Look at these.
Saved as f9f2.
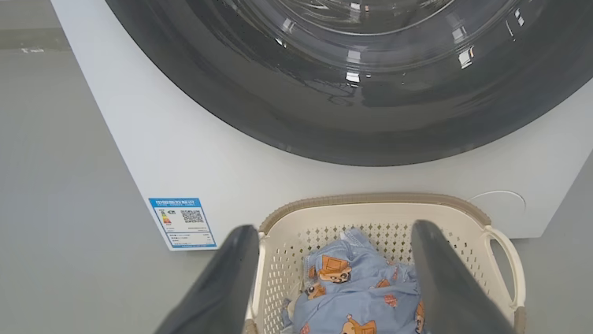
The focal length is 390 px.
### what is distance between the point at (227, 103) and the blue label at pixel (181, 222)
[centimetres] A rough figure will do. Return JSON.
{"result_cm": 23}

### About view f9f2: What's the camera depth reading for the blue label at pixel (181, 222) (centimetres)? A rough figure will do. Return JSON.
{"result_cm": 54}

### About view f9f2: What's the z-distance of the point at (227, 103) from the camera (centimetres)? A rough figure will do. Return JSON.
{"result_cm": 38}

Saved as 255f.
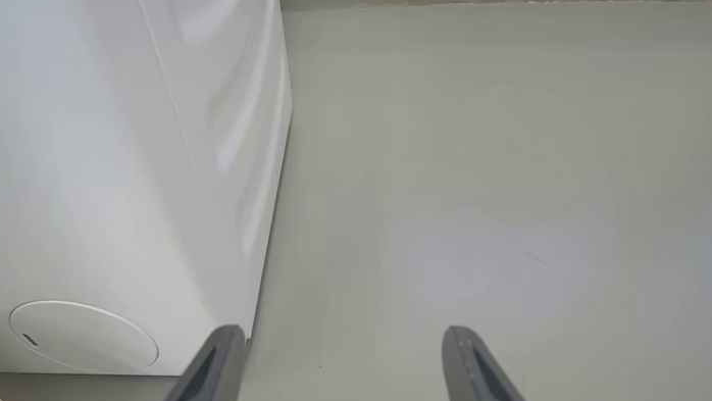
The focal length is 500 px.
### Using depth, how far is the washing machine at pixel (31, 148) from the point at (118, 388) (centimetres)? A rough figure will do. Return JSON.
{"result_cm": 26}

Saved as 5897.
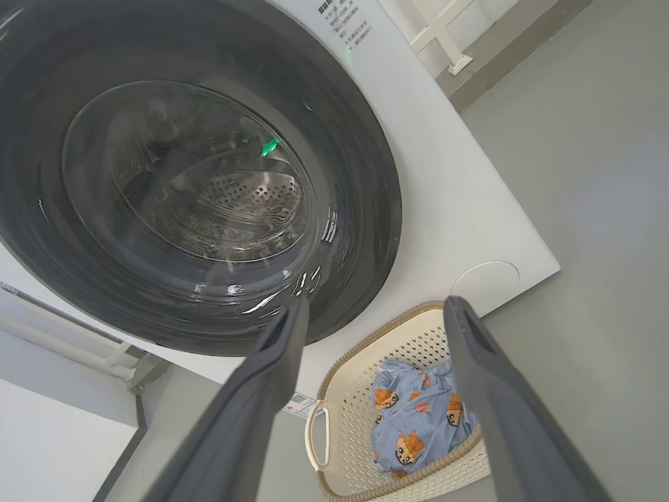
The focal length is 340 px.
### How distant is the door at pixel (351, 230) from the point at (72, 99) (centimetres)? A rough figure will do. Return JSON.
{"result_cm": 30}

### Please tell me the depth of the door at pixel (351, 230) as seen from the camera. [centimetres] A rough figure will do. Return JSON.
{"result_cm": 39}

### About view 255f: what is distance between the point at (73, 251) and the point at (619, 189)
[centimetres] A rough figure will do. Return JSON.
{"result_cm": 53}

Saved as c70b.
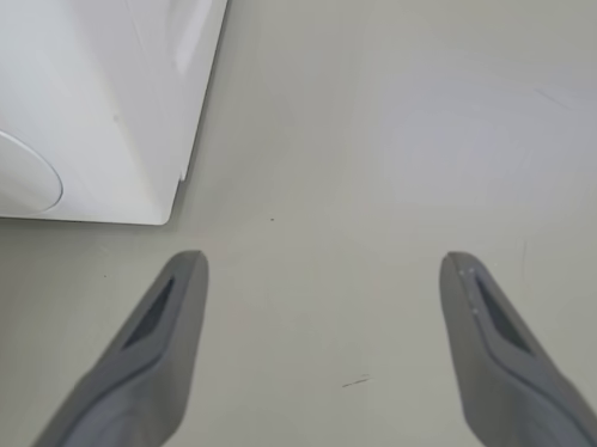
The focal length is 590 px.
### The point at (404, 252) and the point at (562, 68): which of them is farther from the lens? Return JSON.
{"result": "point at (562, 68)"}

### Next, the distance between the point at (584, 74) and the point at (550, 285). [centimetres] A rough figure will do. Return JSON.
{"result_cm": 19}

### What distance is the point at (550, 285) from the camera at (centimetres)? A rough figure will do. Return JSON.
{"result_cm": 37}

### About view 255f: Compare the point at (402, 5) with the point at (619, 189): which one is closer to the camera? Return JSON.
{"result": "point at (619, 189)"}

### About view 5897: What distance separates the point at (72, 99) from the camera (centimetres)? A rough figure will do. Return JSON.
{"result_cm": 34}

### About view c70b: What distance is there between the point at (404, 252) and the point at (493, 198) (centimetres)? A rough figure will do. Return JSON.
{"result_cm": 7}

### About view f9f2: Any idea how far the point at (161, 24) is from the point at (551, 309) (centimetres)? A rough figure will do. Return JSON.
{"result_cm": 58}

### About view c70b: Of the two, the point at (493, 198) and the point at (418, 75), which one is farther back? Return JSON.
{"result": "point at (418, 75)"}

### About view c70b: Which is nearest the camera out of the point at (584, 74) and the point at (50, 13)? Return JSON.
{"result": "point at (50, 13)"}

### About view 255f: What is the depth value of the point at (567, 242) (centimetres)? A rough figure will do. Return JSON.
{"result_cm": 51}

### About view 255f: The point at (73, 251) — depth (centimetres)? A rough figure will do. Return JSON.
{"result_cm": 27}

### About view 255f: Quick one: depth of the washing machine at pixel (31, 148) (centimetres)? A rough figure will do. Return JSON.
{"result_cm": 22}

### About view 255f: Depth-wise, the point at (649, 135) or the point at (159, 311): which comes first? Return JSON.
{"result": "point at (159, 311)"}

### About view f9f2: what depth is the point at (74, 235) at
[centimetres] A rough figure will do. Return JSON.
{"result_cm": 65}

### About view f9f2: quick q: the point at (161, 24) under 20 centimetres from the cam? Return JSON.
{"result": false}

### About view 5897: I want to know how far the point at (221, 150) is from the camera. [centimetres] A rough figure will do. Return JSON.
{"result_cm": 42}

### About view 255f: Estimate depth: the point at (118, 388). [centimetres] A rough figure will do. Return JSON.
{"result_cm": 40}

